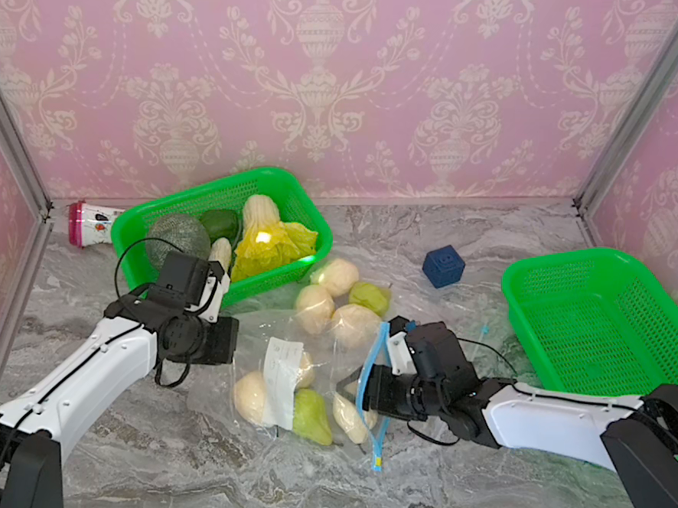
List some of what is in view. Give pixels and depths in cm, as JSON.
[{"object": "cream pear outside bag", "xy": [338, 275], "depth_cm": 103.3}, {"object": "green avocado", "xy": [218, 223], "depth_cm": 111.6}, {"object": "blue cube", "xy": [444, 266], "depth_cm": 105.7}, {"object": "pink white bottle", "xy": [88, 224], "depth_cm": 109.4}, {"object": "yellow-green lettuce", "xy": [262, 249], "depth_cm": 101.5}]
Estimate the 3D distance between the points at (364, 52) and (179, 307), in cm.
57.2
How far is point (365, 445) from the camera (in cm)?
87.0
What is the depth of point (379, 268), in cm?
111.4
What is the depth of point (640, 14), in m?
0.93
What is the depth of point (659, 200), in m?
1.04
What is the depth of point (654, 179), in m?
1.05
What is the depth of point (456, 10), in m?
0.92
